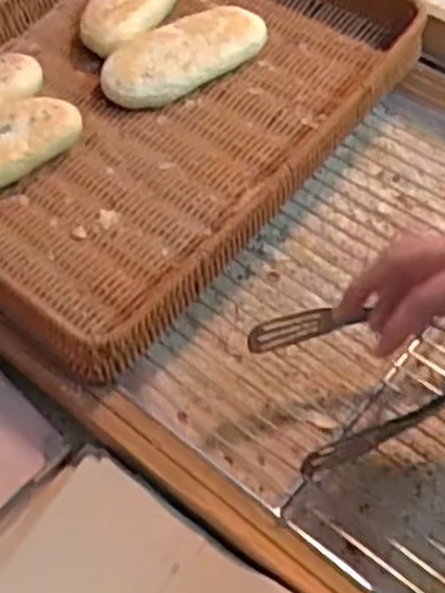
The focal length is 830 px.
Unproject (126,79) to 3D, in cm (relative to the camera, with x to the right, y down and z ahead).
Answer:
(-7.7, -17.4, 65.5)

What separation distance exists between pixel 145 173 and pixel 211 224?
0.073m

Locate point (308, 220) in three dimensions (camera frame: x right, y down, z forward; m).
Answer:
(0.067, -0.060, 0.649)

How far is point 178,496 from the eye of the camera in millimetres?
517

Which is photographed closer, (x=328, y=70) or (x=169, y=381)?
(x=169, y=381)

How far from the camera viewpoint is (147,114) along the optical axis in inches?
26.22

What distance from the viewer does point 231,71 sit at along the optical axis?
679 millimetres

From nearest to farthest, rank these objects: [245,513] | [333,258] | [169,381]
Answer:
1. [245,513]
2. [169,381]
3. [333,258]

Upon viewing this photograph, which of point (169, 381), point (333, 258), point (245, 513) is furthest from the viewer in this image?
point (333, 258)

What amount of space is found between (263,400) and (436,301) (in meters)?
0.192

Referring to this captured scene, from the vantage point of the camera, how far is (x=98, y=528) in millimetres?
510

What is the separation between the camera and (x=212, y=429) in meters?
0.575

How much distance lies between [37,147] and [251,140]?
0.167 metres

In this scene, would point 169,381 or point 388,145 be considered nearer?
point 169,381

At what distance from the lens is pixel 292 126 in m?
0.655

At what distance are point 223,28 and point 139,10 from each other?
7.7cm

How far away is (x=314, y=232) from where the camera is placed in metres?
0.647

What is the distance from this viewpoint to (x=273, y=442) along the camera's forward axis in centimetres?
56.9

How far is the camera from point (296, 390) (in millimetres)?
601

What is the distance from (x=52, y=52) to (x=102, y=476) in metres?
0.395

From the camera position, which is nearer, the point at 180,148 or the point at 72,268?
the point at 72,268

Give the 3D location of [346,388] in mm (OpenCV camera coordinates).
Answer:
(89, 66, 606)

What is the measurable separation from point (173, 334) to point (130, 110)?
198 millimetres
